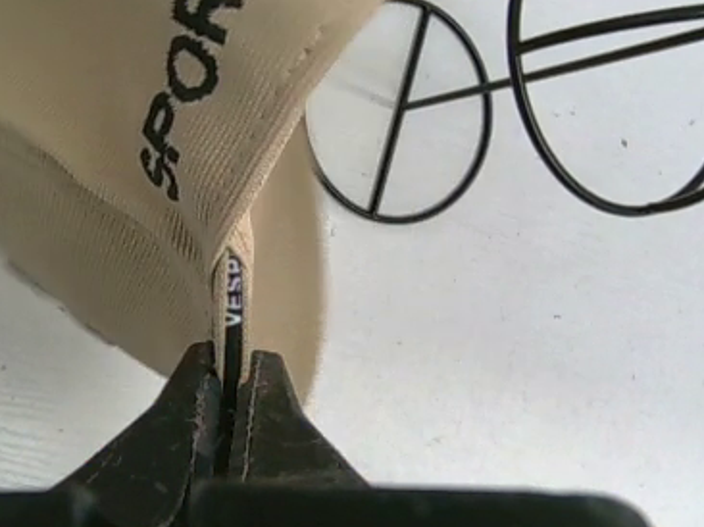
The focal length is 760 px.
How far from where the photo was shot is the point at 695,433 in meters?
0.657

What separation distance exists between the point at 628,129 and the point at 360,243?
245 millimetres

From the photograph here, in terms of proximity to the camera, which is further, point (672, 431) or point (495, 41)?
point (672, 431)

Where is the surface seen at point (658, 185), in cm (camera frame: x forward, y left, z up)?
(61.5, -23.7, 6.0)

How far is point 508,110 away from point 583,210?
0.100 meters

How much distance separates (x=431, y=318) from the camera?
517 millimetres

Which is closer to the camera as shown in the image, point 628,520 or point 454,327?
point 628,520

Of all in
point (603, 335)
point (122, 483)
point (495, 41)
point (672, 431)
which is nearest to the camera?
point (122, 483)

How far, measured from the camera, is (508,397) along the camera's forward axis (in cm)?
55.5

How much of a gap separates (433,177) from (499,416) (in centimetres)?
17.9

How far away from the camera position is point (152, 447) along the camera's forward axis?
9.0cm

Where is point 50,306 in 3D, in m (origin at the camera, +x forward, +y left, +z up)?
(0.394, 0.163, -0.023)

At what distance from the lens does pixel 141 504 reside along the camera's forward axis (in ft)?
0.233

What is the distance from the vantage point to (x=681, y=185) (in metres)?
0.625

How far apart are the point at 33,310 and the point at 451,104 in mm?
296

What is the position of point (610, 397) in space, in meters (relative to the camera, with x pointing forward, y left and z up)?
(0.605, -0.199, -0.104)

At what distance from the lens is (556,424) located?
0.580m

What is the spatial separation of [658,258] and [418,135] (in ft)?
0.796

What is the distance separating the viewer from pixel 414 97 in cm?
49.8

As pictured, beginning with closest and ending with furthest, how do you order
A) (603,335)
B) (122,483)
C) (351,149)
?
1. (122,483)
2. (351,149)
3. (603,335)

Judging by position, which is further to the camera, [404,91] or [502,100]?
[502,100]

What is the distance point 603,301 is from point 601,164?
0.336 feet

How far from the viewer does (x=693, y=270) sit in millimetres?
640
